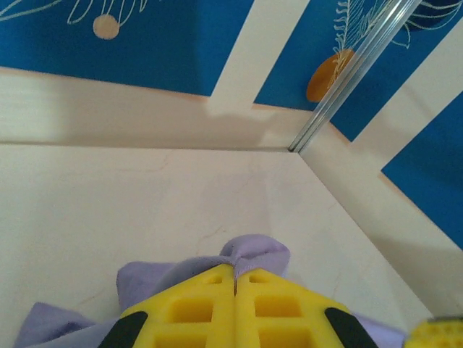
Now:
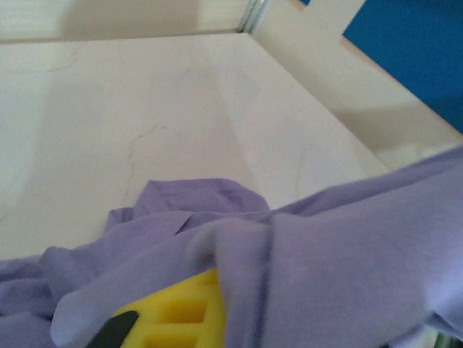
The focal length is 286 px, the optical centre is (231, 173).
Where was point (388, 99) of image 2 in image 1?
[423, 235]
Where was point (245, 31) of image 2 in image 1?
[296, 151]
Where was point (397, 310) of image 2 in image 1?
out of view
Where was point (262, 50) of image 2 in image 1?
[309, 170]
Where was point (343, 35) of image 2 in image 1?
[381, 171]
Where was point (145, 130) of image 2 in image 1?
[209, 233]
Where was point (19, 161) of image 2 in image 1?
[113, 245]
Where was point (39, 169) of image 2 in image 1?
[126, 254]
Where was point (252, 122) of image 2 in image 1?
[296, 237]
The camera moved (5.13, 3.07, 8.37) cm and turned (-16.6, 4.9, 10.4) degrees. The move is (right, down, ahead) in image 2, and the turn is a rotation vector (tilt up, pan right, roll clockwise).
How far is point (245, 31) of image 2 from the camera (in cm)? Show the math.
Same point in image 1: (296, 151)
Lens distortion: small
With the camera's turn undone = (296, 151) rotated by (16.6, -4.9, -10.4) degrees = (261, 55)
Parallax in y = 55 - 31 = 24 px
Pixels from centre = 55 - 173 = -118 px
Depth = (focal length * move down - pixels from centre * move ahead) / parallax = (286 * 3.07 - (-118) * 8.37) / 24 = (878.02 - (-987.66)) / 24 = 1865.68 / 24 = 77.7 cm
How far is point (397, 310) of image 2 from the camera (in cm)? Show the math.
Same point in image 1: out of view, so can't triangulate
Estimated depth ~ 6.0 cm
